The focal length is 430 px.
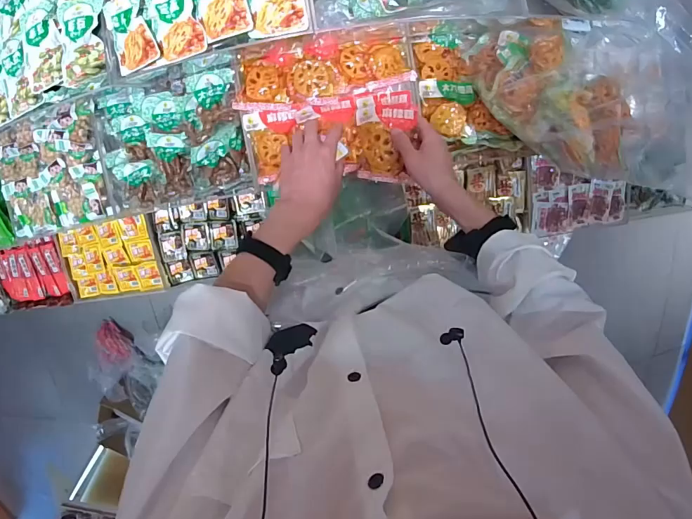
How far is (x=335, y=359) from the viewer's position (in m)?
0.387

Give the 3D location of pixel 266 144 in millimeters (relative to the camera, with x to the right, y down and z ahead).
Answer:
(-121, -175, 630)

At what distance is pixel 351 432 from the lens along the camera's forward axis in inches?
11.28

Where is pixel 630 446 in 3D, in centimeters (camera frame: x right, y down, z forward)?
(20.6, 13.7, 24.0)

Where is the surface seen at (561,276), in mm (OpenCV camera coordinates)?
(241, 20, 438)

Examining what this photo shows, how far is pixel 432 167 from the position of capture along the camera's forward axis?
1.745 feet

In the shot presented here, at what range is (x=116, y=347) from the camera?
1.693 m

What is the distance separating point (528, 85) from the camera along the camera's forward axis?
1.726 feet

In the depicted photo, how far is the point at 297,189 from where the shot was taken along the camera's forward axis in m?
0.534

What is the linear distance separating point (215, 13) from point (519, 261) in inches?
17.75

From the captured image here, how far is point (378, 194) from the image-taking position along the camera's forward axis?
83.5 cm

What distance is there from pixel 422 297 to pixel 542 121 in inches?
12.14

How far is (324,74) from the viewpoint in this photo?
22.79 inches

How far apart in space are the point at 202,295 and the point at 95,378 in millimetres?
1679

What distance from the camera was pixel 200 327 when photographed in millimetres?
379
